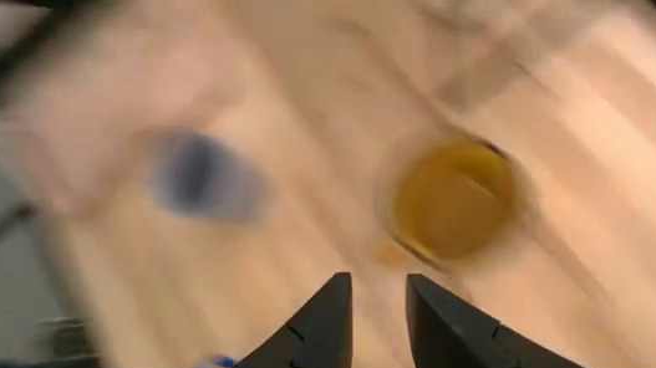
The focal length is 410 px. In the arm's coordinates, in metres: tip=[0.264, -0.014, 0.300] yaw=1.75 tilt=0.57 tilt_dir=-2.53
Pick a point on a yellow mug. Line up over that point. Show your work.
Yellow mug: pixel (452, 199)
Spot straight below the gripper: (444, 288)
Error right in the image ≈ 0.011 m
Error up in the image ≈ 0.090 m
Image right, in the arm's axes = (cos(yaw), sin(yaw)) = (cos(1.75), sin(1.75)) = (-0.178, 0.984)
Image up, in the arm's axes = (-sin(yaw), cos(yaw)) = (-0.984, -0.178)
Move = error right · image right + error up · image up = 0.011 · (-0.178, 0.984) + 0.090 · (-0.984, -0.178) = (-0.091, -0.005) m
Goal = tip + move = (0.264, -0.014) + (-0.091, -0.005) = (0.173, -0.019) m
Length of the move = √((-0.091)² + (-0.005)²) = 0.091 m
Lined up already (within 0.02 m)? 0.091 ≥ 0.02, so no
